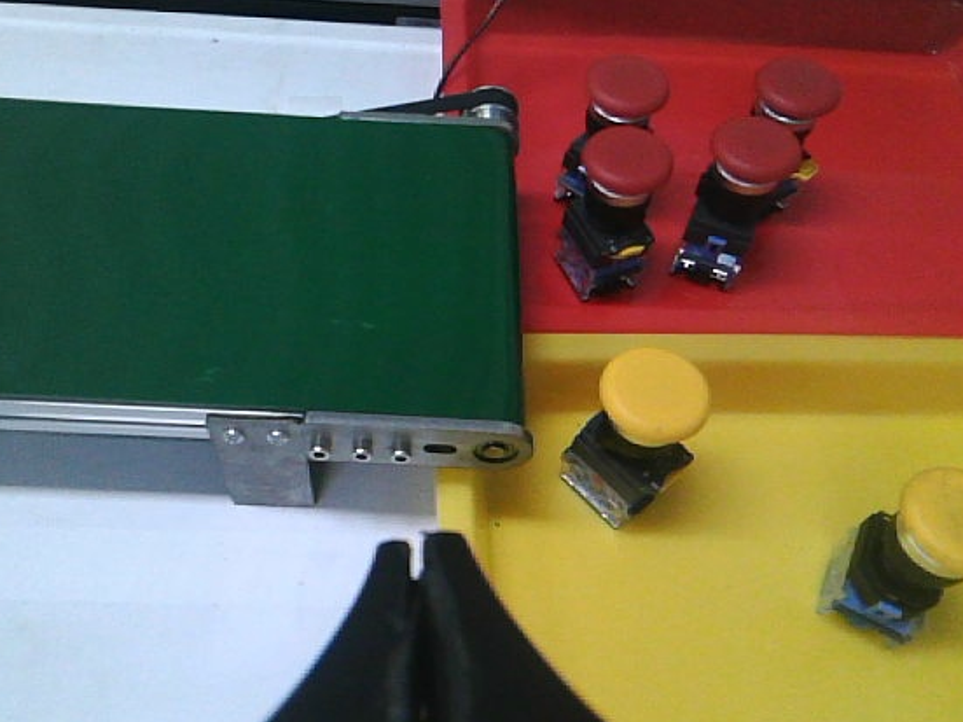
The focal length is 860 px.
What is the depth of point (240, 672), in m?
0.317
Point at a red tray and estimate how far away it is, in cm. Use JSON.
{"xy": [871, 254], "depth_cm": 43.5}
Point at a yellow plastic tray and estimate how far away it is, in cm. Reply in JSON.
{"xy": [677, 617], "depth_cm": 32.9}
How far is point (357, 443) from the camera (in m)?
0.300
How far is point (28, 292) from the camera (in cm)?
31.8
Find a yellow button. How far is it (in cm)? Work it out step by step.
Pixel: (654, 394)
Opposite edges: (602, 397), (708, 397)
Span in the image = 708 − 602 = 106 px
Real span ≈ 3.6 cm
Depth = focal length × real span / span in the image = 860 × 3.6 / 106 = 29.2 cm
